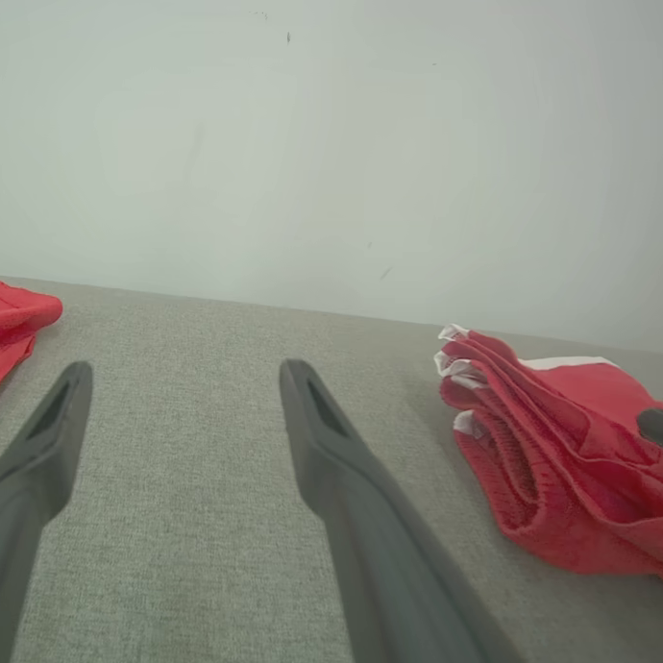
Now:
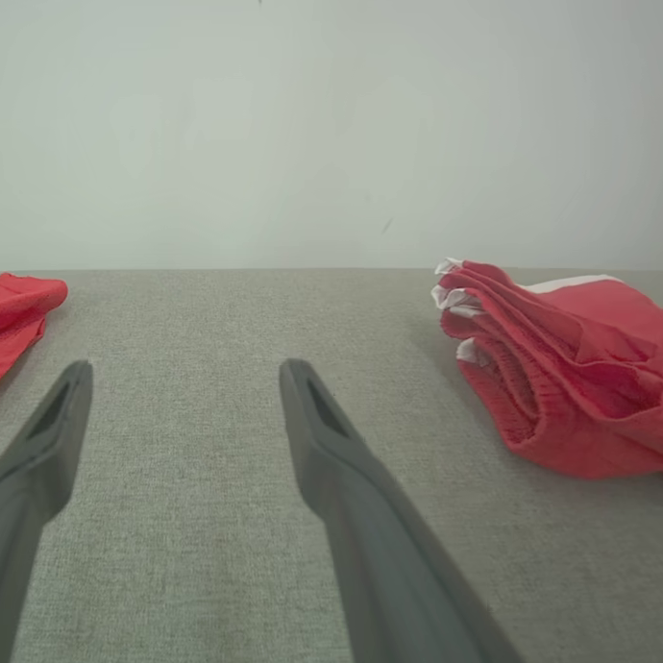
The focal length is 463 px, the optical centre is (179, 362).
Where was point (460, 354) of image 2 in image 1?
[457, 424]
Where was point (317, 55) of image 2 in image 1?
[337, 102]
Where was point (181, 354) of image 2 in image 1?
[175, 391]
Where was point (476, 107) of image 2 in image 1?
[484, 173]
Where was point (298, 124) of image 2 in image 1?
[310, 167]
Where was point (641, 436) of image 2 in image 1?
[639, 540]
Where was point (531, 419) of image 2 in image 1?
[527, 504]
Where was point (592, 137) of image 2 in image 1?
[590, 216]
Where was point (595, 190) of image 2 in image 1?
[587, 267]
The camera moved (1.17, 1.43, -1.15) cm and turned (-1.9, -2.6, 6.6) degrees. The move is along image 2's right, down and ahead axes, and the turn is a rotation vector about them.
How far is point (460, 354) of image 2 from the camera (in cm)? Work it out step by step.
Match in image 1: (457, 424)
Lens distortion: small
With the camera's turn undone = (457, 424) rotated by (1.9, 2.6, -6.6) degrees = (490, 376)
Shift in x = 490 - 460 = 30 px
Pixels from centre = 490 - 179 = 311 px
Depth = (focal length * move right - pixels from centre * move ahead) / shift = (463 * 1.17 - 311 * (-1.15)) / 30 = (541.71 - (-357.65)) / 30 = 899.36 / 30 = 30.0 cm
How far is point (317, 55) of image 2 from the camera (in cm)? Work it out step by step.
Match in image 1: (337, 102)
Lens distortion: too large to triangulate
Depth by eye ~ 51.5 cm
